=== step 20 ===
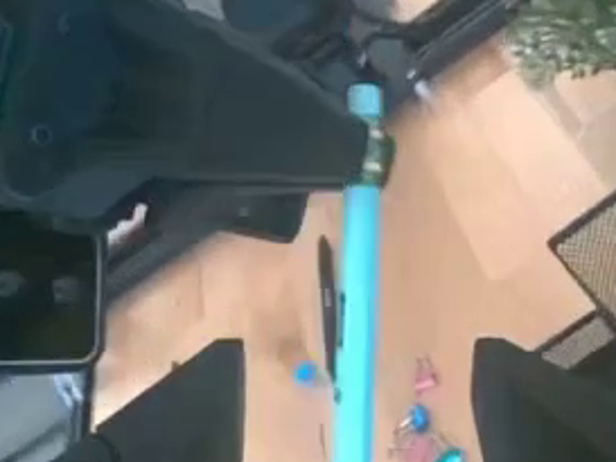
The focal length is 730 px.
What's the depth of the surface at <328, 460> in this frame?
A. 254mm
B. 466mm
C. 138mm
B

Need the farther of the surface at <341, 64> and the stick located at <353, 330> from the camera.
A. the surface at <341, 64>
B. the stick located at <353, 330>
A

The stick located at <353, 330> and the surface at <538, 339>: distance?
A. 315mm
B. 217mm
A

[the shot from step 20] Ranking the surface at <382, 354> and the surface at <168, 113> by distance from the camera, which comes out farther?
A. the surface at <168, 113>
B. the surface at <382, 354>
B

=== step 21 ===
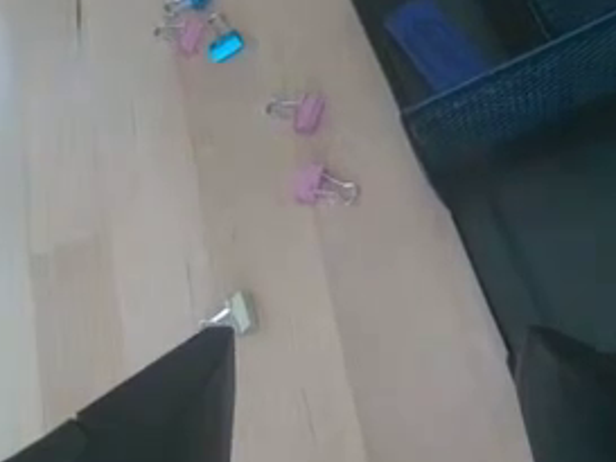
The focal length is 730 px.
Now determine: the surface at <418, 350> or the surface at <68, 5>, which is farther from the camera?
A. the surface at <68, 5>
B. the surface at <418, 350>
A

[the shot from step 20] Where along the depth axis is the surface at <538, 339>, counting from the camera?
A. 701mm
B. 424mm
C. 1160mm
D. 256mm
B

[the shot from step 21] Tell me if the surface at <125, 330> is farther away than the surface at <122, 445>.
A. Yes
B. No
A

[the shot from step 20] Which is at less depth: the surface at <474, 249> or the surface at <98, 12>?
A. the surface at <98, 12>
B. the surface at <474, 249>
A

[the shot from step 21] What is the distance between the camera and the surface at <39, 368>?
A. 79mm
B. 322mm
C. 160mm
B

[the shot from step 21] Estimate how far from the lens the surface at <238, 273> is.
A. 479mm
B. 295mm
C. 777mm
B

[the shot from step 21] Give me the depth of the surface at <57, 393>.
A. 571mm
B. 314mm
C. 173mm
B

